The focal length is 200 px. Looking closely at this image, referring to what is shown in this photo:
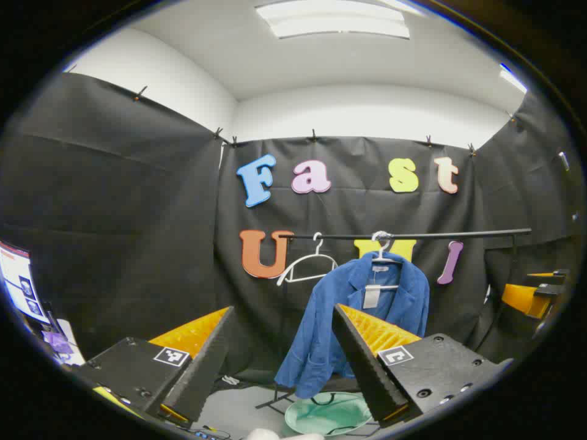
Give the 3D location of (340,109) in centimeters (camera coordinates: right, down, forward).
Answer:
(42.8, -111.1, 144.4)

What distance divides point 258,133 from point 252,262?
1302 millimetres

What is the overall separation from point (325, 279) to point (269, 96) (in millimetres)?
2102

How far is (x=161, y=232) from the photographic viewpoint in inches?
29.65

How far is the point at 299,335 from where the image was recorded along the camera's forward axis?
47.4 centimetres

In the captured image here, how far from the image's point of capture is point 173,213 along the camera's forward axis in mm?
825

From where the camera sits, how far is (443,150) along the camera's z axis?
2.927 feet

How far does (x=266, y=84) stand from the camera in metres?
1.584

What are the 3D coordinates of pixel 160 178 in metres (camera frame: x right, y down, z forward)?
(-0.624, -0.226, 0.749)

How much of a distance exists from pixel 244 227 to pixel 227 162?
495mm

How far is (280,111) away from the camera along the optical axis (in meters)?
1.601

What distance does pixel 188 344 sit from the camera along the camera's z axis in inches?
3.03

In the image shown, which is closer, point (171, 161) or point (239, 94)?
point (171, 161)

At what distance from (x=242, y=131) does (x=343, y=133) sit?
1061 mm

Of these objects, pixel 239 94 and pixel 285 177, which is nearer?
pixel 285 177

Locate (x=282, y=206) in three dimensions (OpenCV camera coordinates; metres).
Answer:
(-0.057, -0.080, 1.047)

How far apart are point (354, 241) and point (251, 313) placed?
73.0cm

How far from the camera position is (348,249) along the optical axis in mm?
940

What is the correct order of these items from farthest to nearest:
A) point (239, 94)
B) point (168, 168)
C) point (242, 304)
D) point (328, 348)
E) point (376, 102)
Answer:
point (239, 94) → point (376, 102) → point (242, 304) → point (168, 168) → point (328, 348)

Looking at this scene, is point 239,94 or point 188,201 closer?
point 188,201

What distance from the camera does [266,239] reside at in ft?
3.417

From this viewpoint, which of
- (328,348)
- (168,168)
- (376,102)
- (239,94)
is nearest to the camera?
(328,348)

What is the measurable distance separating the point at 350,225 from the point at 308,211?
231mm
